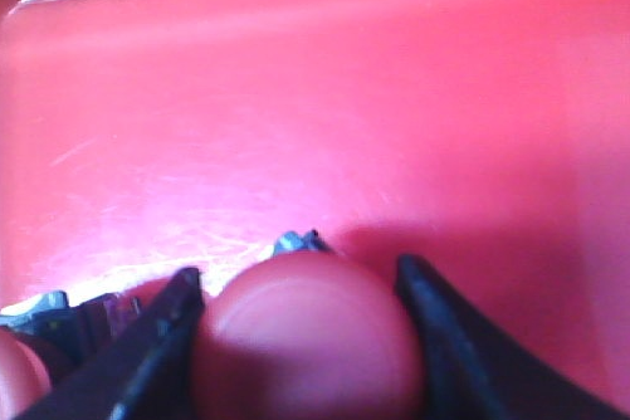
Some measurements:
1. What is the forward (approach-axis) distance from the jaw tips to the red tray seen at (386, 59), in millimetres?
around 97 mm
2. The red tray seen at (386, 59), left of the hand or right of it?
right
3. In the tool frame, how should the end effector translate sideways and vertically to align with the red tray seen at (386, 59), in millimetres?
26 mm right, 25 mm up
